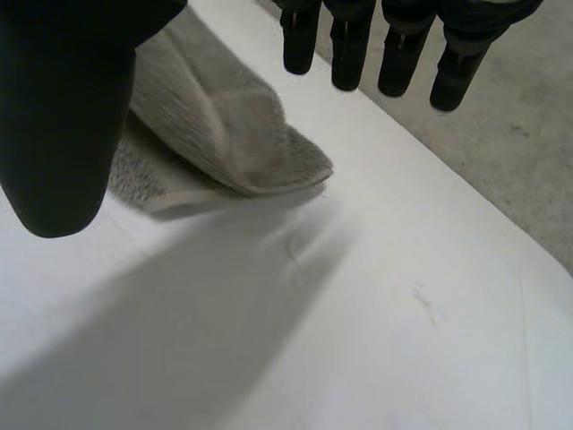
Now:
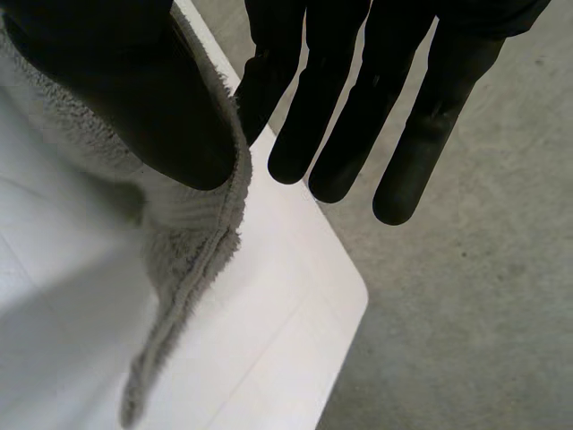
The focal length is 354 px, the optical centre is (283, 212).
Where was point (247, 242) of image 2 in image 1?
[429, 233]
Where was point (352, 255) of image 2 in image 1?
[529, 231]
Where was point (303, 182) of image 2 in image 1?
[440, 157]
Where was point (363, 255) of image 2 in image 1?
[547, 227]
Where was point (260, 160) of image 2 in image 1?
[391, 139]
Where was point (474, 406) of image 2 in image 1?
out of view
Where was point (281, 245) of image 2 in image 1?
[461, 230]
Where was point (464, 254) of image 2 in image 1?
out of view
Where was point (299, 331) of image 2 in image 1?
[541, 340]
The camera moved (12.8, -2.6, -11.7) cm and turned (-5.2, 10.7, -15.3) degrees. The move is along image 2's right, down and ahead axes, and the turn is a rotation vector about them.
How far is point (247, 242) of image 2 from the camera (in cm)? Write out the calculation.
Match in image 1: (429, 233)
Lens distortion: small
Corrected for the turn = (429, 233) rotated by (5.2, -10.7, 15.3) degrees = (351, 228)
Shift in x = 351 − 247 = 104 px
Pixels from centre = 351 − 283 = 68 px
Depth = (focal length × move right − pixels from centre × move ahead) ÷ shift = (354 × 12.8 − 68 × (-11.7)) ÷ 104 = (4531.2 − (-795.6)) ÷ 104 = 5326.8 ÷ 104 = 51.2 cm
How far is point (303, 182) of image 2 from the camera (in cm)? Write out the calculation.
Match in image 1: (440, 157)
Lens distortion: small
Corrected for the turn = (440, 157) rotated by (5.2, -10.7, 15.3) degrees = (381, 162)
Shift in x = 381 − 303 = 78 px
Pixels from centre = 381 − 283 = 98 px
Depth = (focal length × move right − pixels from centre × move ahead) ÷ shift = (354 × 12.8 − 98 × (-11.7)) ÷ 78 = (4531.2 − (-1146.6)) ÷ 78 = 5677.8 ÷ 78 = 72.8 cm
